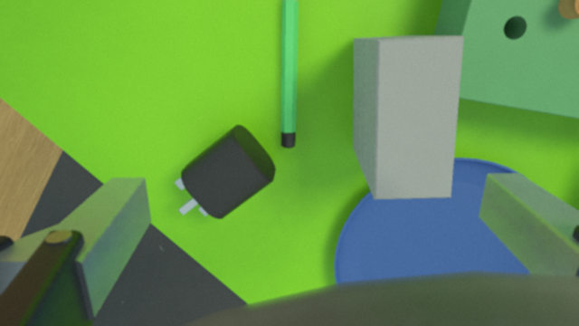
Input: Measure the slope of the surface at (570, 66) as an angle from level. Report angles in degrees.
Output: 0 deg.
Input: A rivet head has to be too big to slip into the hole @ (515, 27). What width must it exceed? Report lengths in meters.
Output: 0.010m.
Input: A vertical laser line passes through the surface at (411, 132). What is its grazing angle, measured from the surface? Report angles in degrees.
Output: 90 deg.
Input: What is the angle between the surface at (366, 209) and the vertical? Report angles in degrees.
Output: 67 deg.
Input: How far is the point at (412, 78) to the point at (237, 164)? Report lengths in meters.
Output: 0.101m.
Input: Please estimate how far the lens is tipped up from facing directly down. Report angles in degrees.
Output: 18 deg.
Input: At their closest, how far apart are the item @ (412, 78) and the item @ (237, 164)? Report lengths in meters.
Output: 0.048m.
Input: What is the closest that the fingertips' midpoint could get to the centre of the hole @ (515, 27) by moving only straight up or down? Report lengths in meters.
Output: 0.104m.
